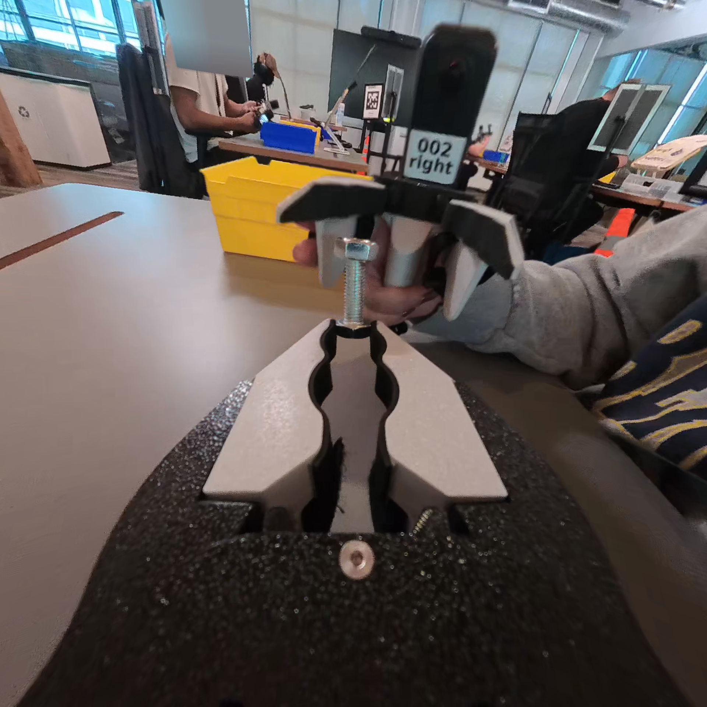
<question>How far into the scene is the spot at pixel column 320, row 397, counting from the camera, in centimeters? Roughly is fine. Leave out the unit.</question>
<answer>11</answer>
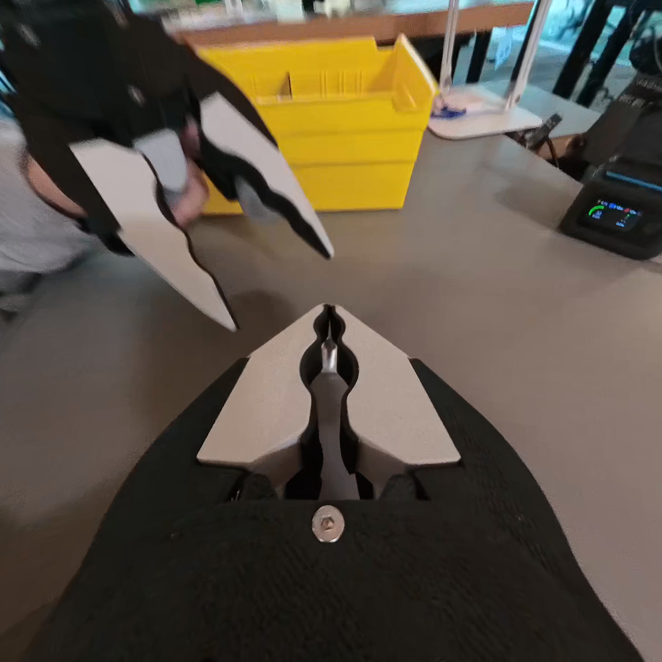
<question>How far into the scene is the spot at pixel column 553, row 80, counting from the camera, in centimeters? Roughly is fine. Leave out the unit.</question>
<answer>258</answer>
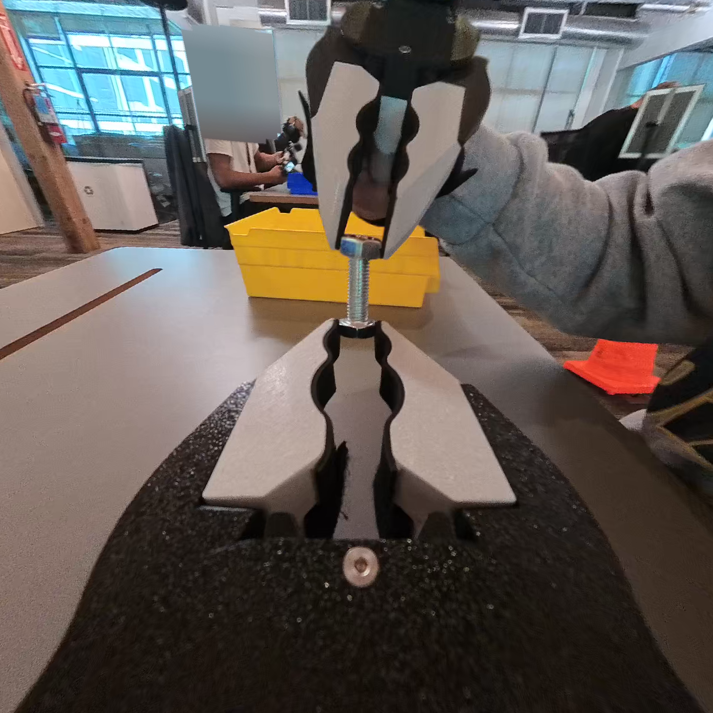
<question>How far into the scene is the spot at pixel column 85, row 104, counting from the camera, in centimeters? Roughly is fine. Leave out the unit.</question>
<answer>446</answer>
